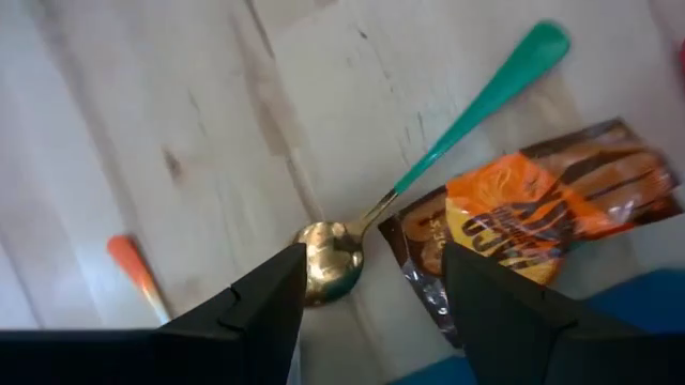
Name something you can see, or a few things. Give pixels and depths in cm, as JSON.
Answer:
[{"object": "green handle", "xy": [470, 107], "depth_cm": 16.8}, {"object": "orange-and-brown snack packet", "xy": [535, 231], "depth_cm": 15.2}]

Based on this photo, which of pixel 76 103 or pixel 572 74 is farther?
pixel 76 103

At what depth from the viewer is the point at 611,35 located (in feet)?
0.538

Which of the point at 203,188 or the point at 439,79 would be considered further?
the point at 203,188

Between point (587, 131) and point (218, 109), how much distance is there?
0.191 m

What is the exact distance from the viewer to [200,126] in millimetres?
206

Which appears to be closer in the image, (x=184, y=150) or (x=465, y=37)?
(x=465, y=37)

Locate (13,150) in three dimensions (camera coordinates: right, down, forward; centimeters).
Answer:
(-22.4, -3.1, 23.2)

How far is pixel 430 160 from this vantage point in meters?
0.172

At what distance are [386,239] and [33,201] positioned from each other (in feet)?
0.777

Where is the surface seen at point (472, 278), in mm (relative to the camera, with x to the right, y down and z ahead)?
(32, 21, 86)

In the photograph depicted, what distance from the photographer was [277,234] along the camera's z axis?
0.656 ft

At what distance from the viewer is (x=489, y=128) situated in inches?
6.94

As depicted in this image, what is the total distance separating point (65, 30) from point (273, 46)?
0.466ft

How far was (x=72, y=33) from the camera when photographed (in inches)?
8.62

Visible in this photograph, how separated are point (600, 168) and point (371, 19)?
0.130m

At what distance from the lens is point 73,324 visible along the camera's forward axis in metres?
0.229

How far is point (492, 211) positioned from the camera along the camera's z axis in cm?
16.3
